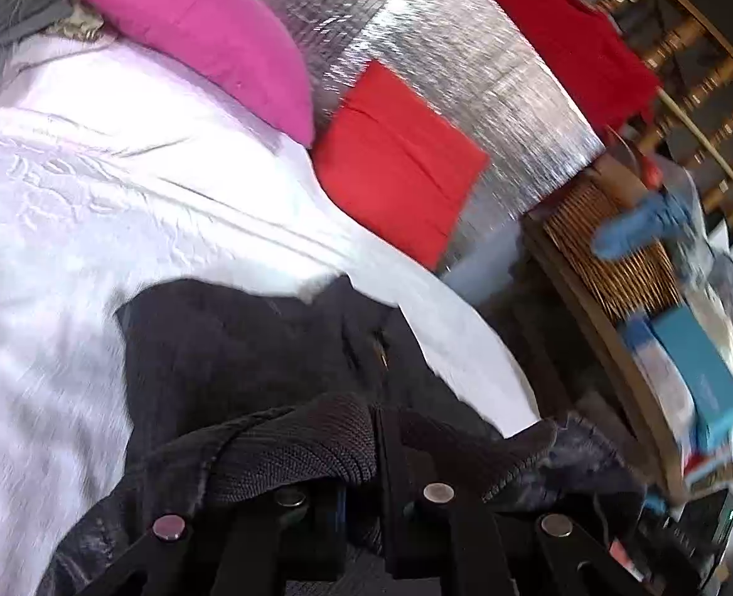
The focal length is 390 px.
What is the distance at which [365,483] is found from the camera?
0.087 meters

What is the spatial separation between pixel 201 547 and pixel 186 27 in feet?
1.614

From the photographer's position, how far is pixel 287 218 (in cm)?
49.5

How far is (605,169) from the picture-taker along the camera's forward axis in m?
0.830

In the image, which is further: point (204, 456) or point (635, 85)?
point (635, 85)

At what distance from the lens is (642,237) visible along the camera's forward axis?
68.4 cm

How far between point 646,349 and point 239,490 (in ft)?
2.867

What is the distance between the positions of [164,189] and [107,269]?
0.153 m

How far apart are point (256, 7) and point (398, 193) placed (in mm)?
512

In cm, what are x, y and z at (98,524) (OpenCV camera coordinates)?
(-8.8, 7.2, 8.7)

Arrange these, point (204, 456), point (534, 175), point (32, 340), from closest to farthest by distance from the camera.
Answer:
point (204, 456)
point (32, 340)
point (534, 175)

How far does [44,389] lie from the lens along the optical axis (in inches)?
6.19

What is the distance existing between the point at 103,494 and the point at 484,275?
1.222m

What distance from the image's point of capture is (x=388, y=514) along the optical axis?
72mm

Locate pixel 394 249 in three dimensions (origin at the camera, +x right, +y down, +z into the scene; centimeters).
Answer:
(5.3, -9.2, 72.7)

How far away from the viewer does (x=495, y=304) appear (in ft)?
4.264

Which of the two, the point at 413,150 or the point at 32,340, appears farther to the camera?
the point at 413,150

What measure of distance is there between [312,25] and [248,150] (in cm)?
52.0

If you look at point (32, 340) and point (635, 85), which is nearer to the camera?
point (32, 340)

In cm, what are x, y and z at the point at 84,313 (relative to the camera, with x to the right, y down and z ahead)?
(-18.8, 0.7, 20.8)

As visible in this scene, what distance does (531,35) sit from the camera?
0.736 metres

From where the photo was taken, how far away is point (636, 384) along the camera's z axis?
628 millimetres

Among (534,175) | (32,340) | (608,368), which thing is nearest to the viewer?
(32,340)
